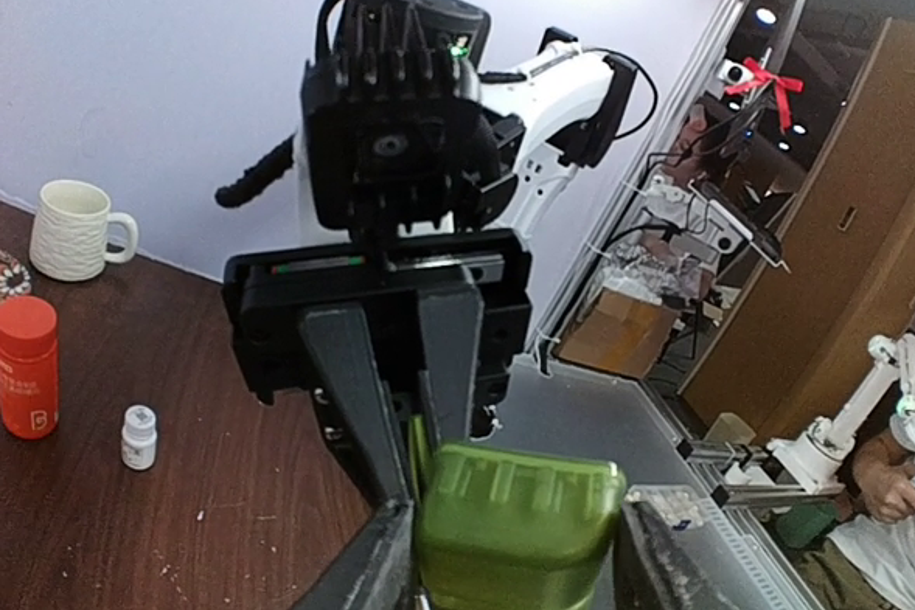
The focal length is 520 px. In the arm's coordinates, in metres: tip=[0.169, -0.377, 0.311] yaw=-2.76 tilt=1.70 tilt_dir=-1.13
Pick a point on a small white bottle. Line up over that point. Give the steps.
Small white bottle: pixel (140, 435)
Where the gripper would land: (516, 527)
Offset right in the picture ≈ -0.202 m
Offset up in the picture ≈ 0.188 m
Picture right, in the arm's axes = (cos(yaw), sin(yaw)) = (cos(-2.76), sin(-2.76)) = (-0.928, -0.372)
Picture up, in the arm's axes = (-sin(yaw), cos(yaw)) = (0.372, -0.928)
Move = offset right × picture right + offset up × picture up = -0.202 × (-0.928, -0.372) + 0.188 × (0.372, -0.928) = (0.257, -0.099) m
New position = tip + move = (0.169, -0.377) + (0.257, -0.099) = (0.426, -0.476) m
Distance to move = √(0.257² + (-0.099)²) = 0.275 m
Lined up already (within 0.02 m)? 0.275 ≥ 0.02, so no
